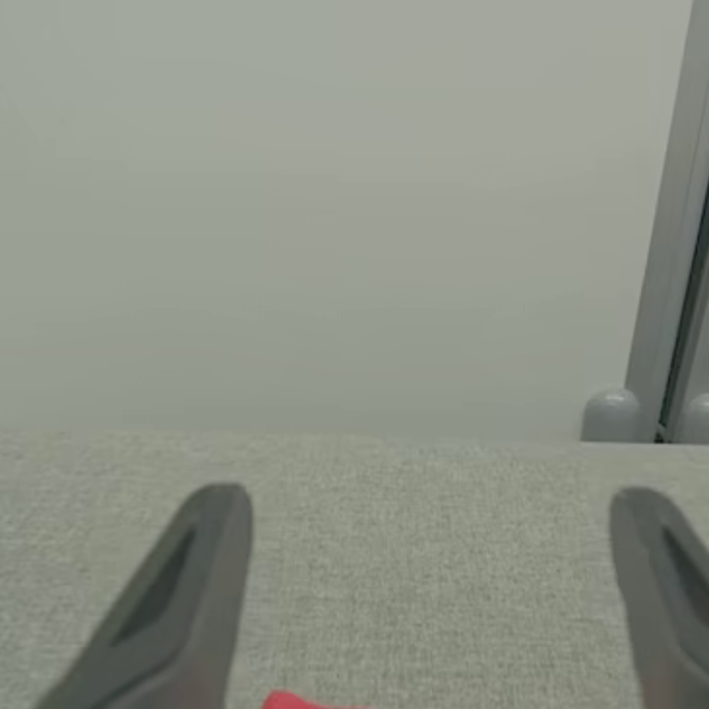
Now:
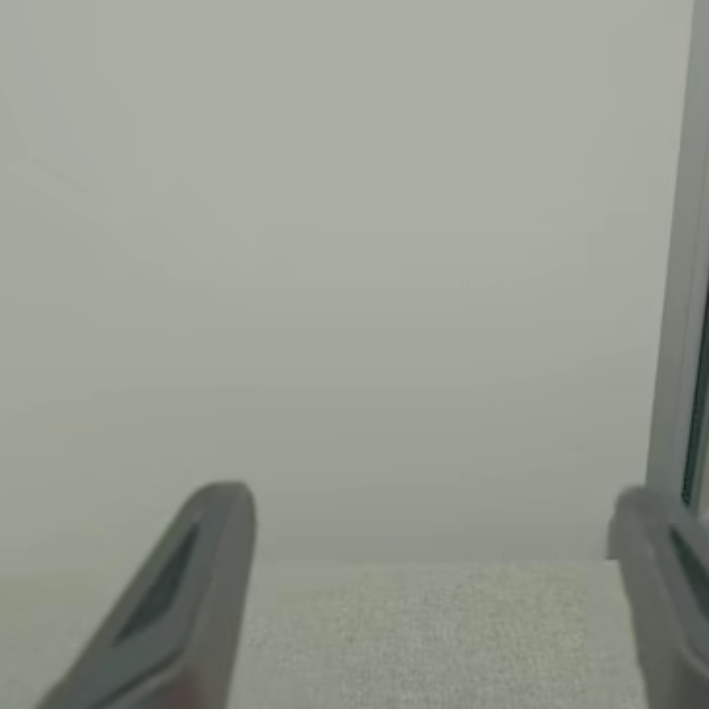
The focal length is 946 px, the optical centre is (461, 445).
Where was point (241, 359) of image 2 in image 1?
[169, 195]
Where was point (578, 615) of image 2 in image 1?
[548, 502]
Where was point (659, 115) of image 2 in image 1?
out of view
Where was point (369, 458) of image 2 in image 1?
[316, 319]
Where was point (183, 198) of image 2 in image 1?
out of view
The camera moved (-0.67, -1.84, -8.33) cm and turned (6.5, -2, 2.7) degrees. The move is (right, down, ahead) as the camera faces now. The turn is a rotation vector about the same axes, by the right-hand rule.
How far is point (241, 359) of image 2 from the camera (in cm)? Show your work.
In image 1: (169, 195)
Lens distortion: small
Corrected for the turn = (169, 195) rotated by (-6.5, 2, -2.7) degrees = (202, 322)
Shift in x = 202 - 241 = -39 px
Pixels from centre = 202 - 461 = -259 px
Depth = (focal length · move right - pixels from centre · move ahead) / shift = (946 · (-0.67) - (-259) · (-8.33)) / (-39) = (-633.82 - 2157.47) / (-39) = -2791.29 / (-39) = 71.6 cm
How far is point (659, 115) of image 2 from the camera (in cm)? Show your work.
In image 1: out of view, so can't triangulate
Estimated depth ≈ 63.6 cm
